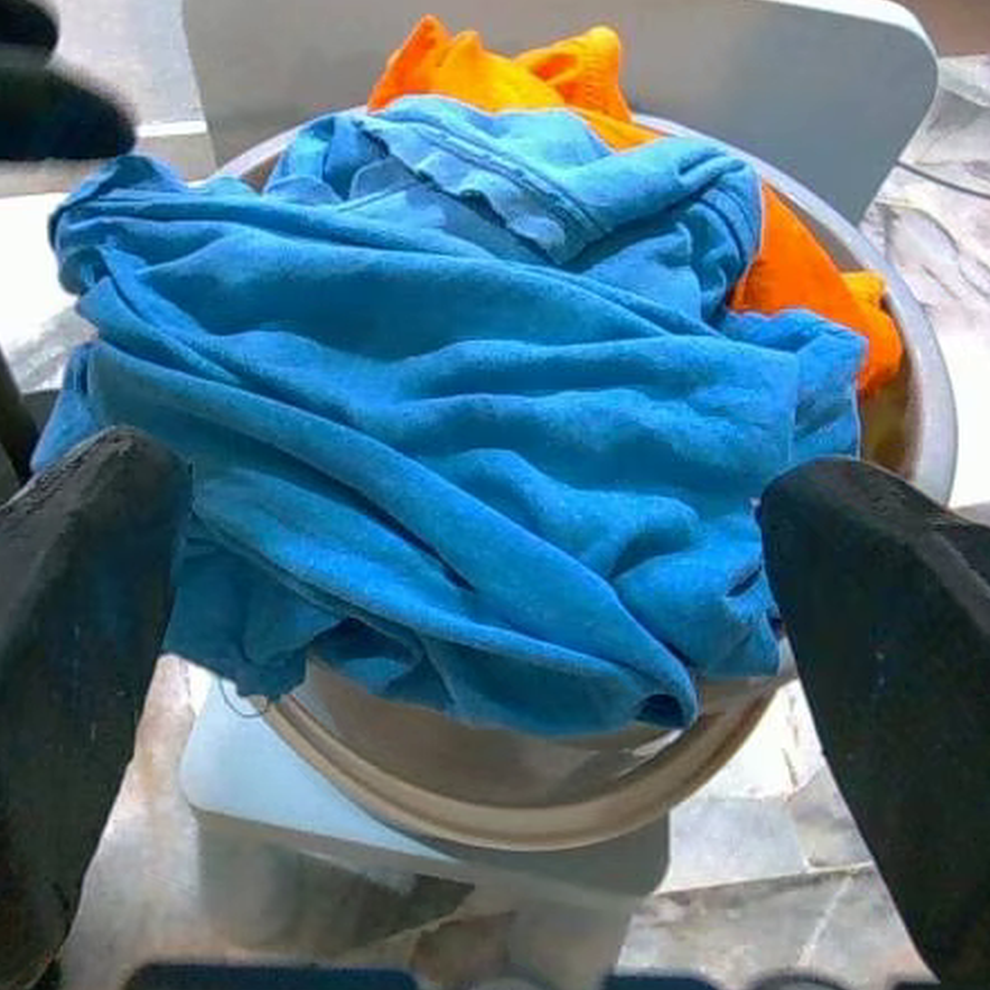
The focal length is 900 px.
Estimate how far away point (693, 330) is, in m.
0.262
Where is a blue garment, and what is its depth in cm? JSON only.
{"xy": [449, 388], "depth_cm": 25.4}
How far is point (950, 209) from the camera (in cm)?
136.1
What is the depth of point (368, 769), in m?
0.323
